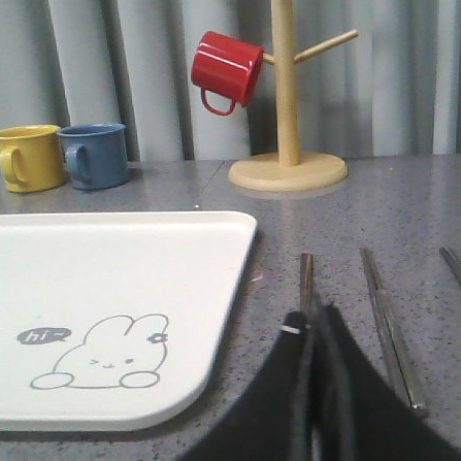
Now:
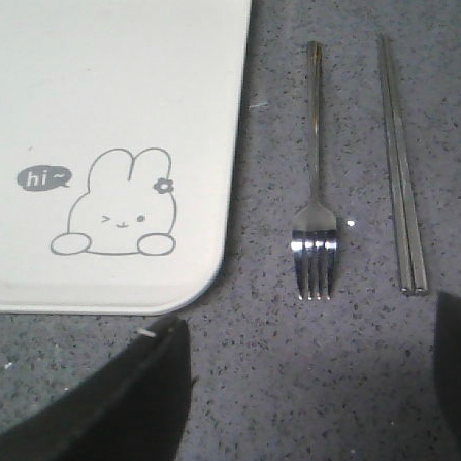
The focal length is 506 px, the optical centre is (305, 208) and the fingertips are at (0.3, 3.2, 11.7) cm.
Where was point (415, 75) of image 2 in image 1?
[394, 270]
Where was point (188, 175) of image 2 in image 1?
[182, 330]
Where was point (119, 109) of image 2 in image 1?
[128, 292]
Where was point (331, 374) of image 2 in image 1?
out of view
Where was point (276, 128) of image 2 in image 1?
[271, 301]
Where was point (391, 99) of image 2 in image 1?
[374, 280]
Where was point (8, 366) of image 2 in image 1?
out of view
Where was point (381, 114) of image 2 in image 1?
[366, 292]
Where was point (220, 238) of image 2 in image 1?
[203, 372]
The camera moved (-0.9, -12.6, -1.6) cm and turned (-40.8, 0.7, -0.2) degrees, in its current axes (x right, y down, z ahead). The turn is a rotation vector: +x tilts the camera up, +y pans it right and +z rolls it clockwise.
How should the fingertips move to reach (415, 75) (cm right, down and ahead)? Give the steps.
Match in image 1: (394, 270)
Lens distortion: small
Without the rotation = (394, 270) rotated by (40.8, -0.7, 0.2) degrees = (404, -130)
Disparity in y = -130 − 75 = -205 px
Pixels from centre = -130 − 208 = -338 px
Depth = (focal length × move down − pixels from centre × move ahead) ÷ disparity = (506 × (-12.6) − (-338) × (-1.6)) ÷ (-205) = (-6375.6 − 540.8) ÷ (-205) = -6916.4 ÷ (-205) = 33.7 cm
Right of the camera = (x − centre x) × depth ÷ focal length = (415 − 305) × 33.7 ÷ 506 = 7.3 cm
Down from the camera = (y − centre y) × depth ÷ focal length = (75 − 208) × 33.7 ÷ 506 = -8.9 cm
Offset = (right, down, depth) − fingertips = (7.3, -8.9, 33.7) − (0.3, 3.2, 11.7) = (7.0, -12.1, 22.0) cm
Would closing now pinch that exact spot? no
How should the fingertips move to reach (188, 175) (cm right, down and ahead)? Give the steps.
Match in image 1: (182, 330)
Lens distortion: small
Without the rotation = (182, 330) rotated by (40.8, -0.7, 0.2) degrees = (164, -53)
Disparity in y = -53 − 175 = -228 px
Pixels from centre = -53 − 208 = -261 px
Depth = (focal length × move down − pixels from centre × move ahead) ÷ disparity = (506 × (-12.6) − (-261) × (-1.6)) ÷ (-228) = (-6375.6 − 417.6) ÷ (-228) = -6793.2 ÷ (-228) = 29.8 cm
Right of the camera = (x − centre x) × depth ÷ focal length = (188 − 305) × 29.8 ÷ 506 = -6.9 cm
Down from the camera = (y − centre y) × depth ÷ focal length = (175 − 208) × 29.8 ÷ 506 = -1.9 cm
Offset = (right, down, depth) − fingertips = (-6.9, -1.9, 29.8) − (0.3, 3.2, 11.7) = (-7.2, -5.1, 18.1) cm
Would closing now pinch that exact spot? no
